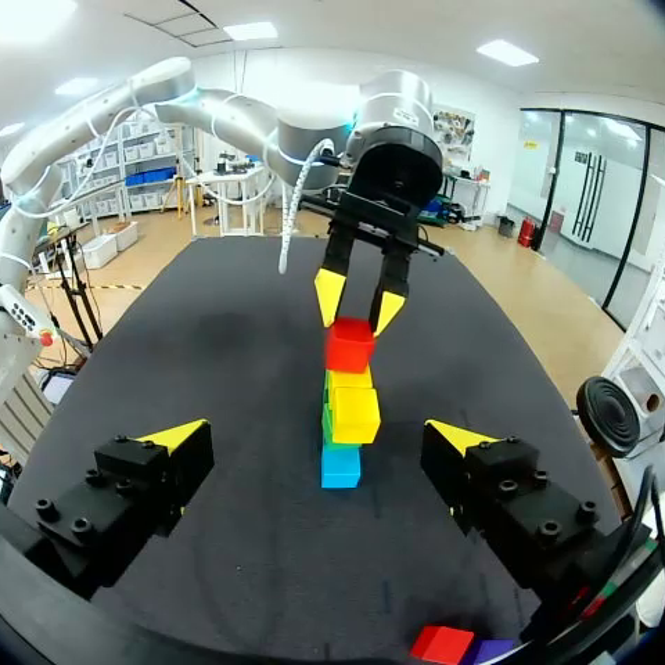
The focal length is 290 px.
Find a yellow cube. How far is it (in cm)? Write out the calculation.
Position in the image: (353, 405)
Edges: (354, 388), (354, 444)
Apparent size = 444 - 388 = 56 px
True size ≈ 4.0 cm
Depth = focal length × true size / apparent size = 290 × 4.0 / 56 = 20.7 cm
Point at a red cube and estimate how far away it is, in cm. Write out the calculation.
Position in the image: (351, 338)
Edges: (347, 372), (353, 318)
Apparent size = √((353 - 347)² + (372 - 318)²) = 54 px
True size ≈ 4.1 cm
Depth = focal length × true size / apparent size = 290 × 4.1 / 54 = 22.0 cm
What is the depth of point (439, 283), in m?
0.56
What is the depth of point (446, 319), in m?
0.46
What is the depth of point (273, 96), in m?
3.13
